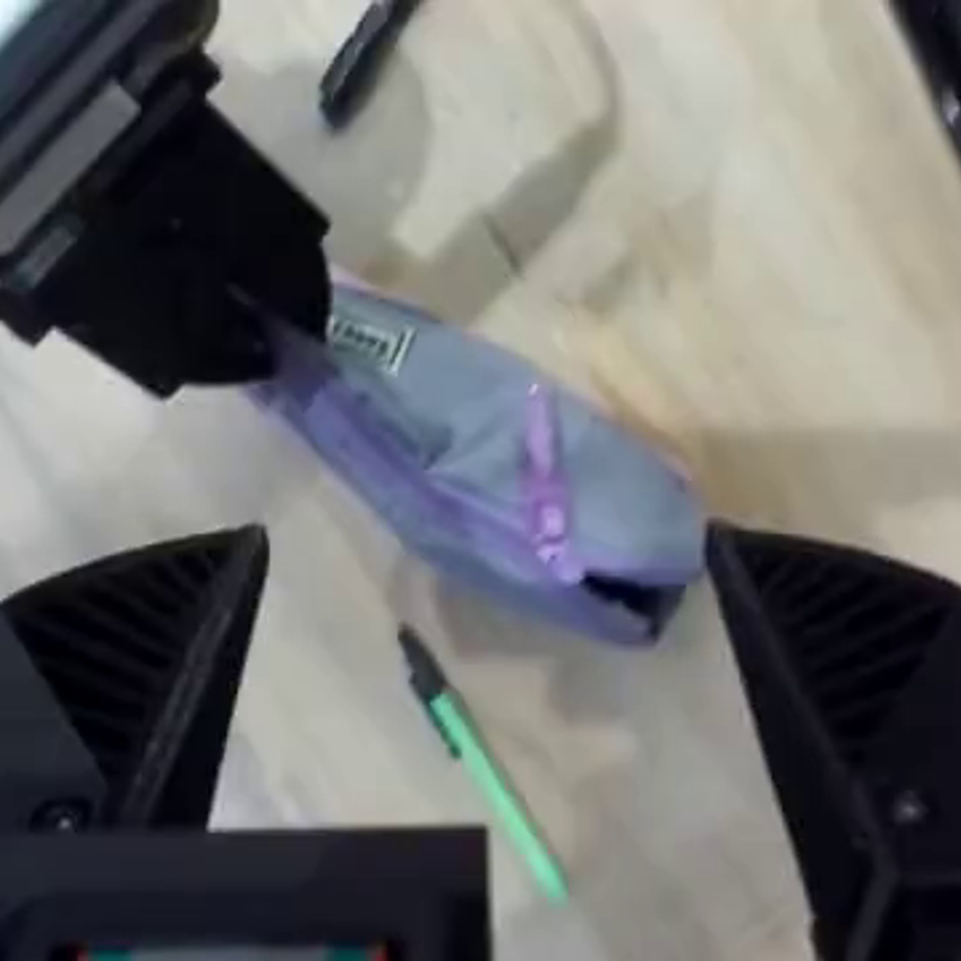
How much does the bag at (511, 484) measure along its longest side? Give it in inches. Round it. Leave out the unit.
7

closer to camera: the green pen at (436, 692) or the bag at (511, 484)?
bag

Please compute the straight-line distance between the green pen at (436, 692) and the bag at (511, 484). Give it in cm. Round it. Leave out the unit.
12

